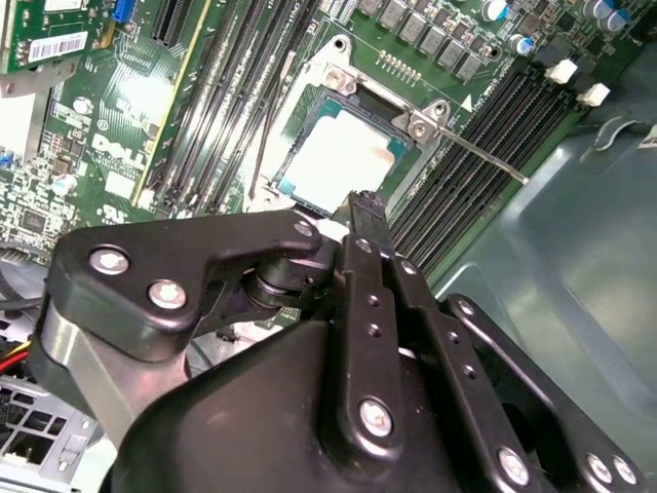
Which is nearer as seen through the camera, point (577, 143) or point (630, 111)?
point (630, 111)

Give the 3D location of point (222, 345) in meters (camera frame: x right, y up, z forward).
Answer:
(-0.076, -0.073, 0.292)

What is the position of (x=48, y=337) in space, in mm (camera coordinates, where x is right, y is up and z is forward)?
(-52, -17, 74)

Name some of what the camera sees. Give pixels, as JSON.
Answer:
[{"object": "thin lever", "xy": [488, 157]}]

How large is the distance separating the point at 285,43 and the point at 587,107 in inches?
5.66

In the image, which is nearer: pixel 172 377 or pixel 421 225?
pixel 172 377

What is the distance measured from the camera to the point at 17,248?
9.17 inches

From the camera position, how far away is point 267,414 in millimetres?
63

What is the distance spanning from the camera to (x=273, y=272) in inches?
4.27

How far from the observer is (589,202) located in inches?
7.04

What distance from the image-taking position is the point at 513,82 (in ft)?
0.60

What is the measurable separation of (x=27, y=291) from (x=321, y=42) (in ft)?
0.77

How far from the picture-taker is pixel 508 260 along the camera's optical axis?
0.20 m

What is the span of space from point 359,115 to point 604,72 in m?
0.12

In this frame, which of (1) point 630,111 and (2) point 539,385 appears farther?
(1) point 630,111

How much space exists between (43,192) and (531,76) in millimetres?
247

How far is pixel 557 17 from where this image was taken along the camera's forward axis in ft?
0.57

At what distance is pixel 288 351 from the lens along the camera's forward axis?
0.08 m
